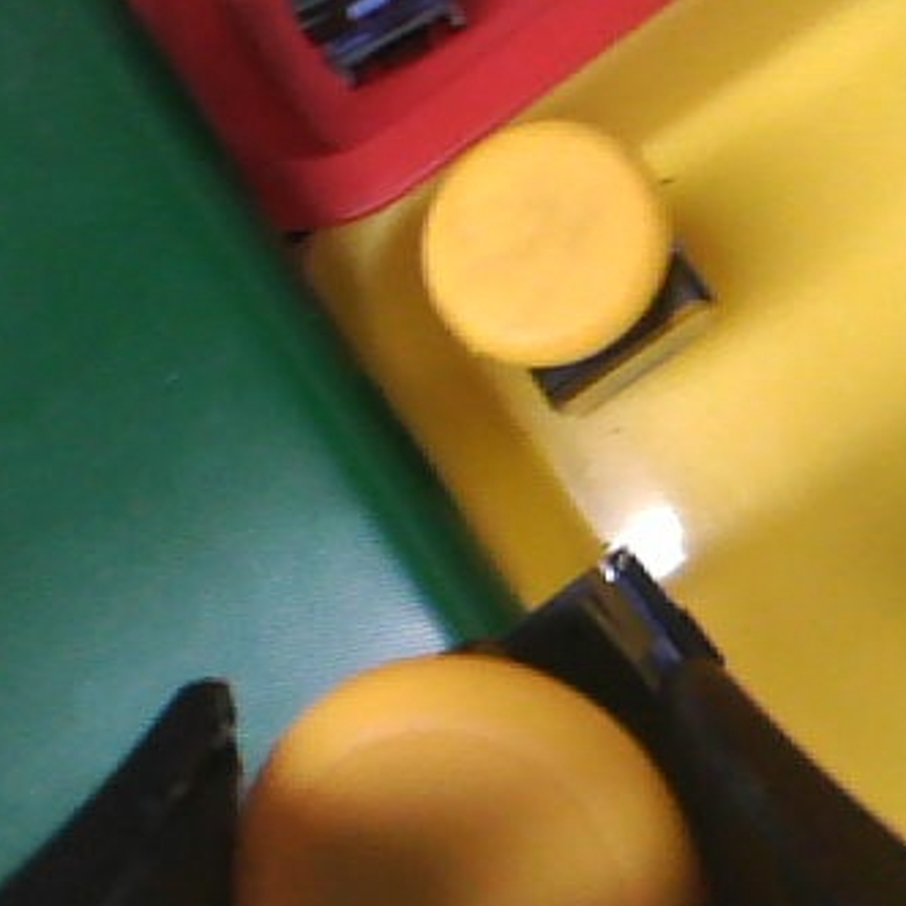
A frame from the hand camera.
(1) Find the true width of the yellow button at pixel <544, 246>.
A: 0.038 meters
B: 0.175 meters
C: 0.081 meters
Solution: A: 0.038 meters
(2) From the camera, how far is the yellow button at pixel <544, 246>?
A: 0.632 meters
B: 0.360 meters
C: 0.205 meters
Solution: C: 0.205 meters
